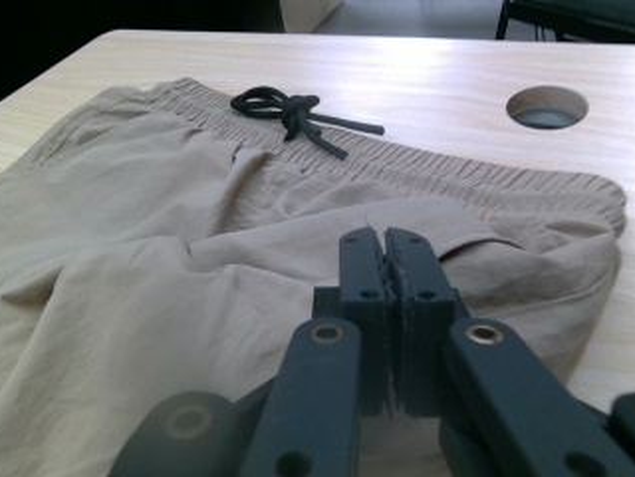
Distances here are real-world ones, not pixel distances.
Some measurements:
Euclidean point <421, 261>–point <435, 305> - 1.6 centimeters
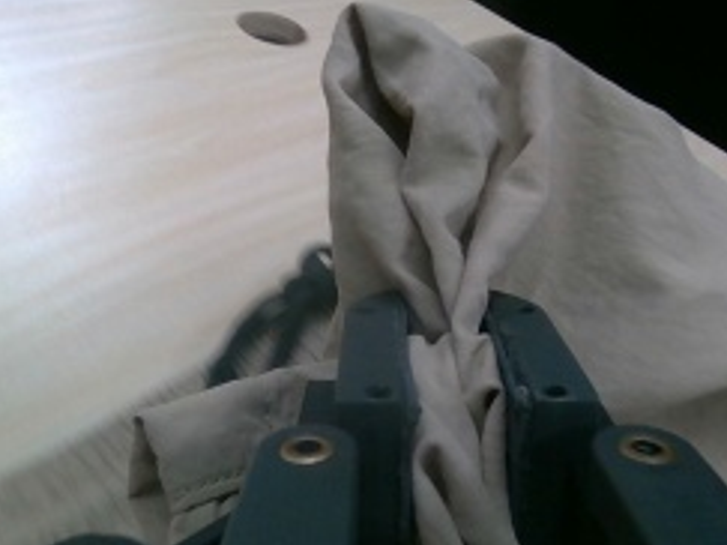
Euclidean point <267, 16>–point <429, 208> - 39.6 centimeters
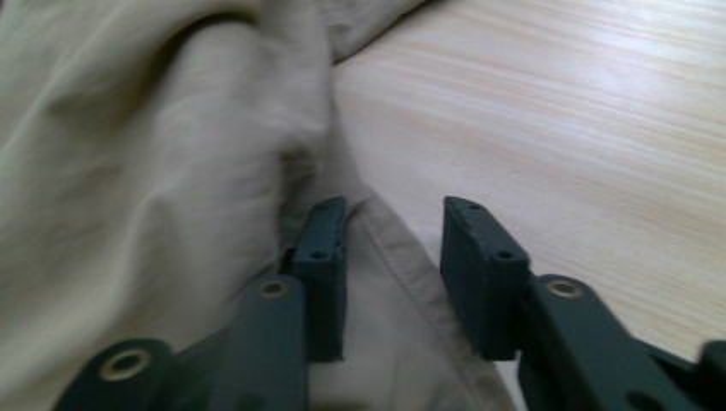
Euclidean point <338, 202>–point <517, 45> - 11.8 centimeters
